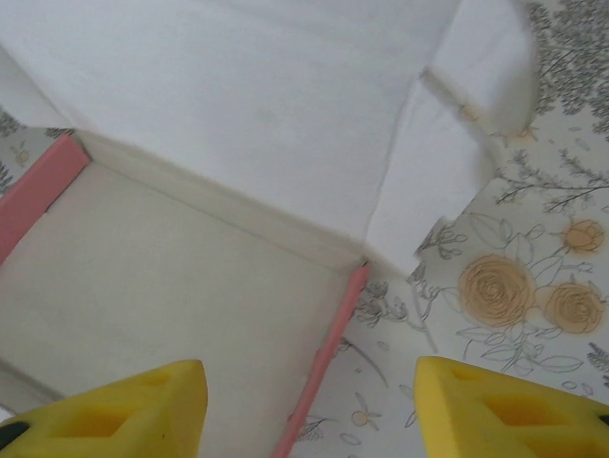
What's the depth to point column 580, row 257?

8.3in

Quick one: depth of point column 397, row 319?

8.6in

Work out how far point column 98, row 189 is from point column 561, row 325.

11.3in

